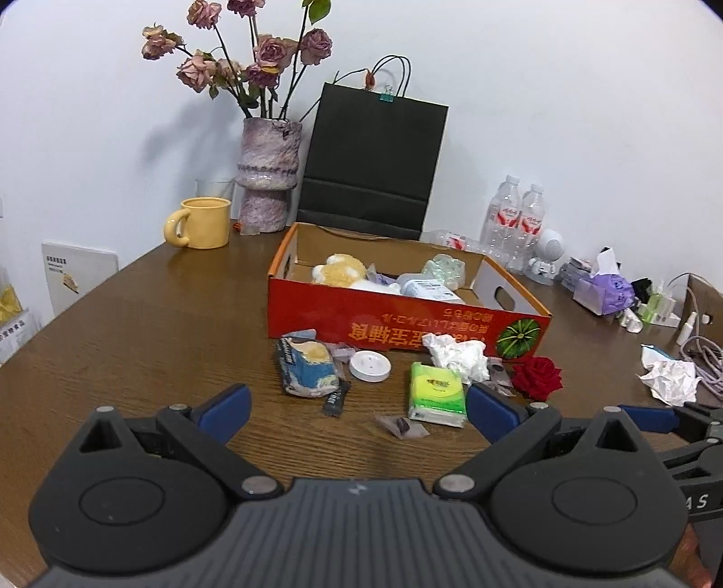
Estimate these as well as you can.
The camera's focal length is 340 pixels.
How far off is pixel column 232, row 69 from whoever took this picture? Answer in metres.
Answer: It's roughly 0.515 m from the lens.
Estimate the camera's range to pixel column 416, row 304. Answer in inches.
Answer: Somewhere near 13.5 in.
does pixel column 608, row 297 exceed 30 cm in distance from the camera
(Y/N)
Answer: Y.
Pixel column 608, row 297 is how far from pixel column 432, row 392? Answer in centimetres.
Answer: approx 58.3 cm
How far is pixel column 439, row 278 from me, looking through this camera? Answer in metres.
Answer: 0.511 m from the camera.
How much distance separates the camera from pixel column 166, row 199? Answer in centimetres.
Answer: I'd say 76.5 cm.
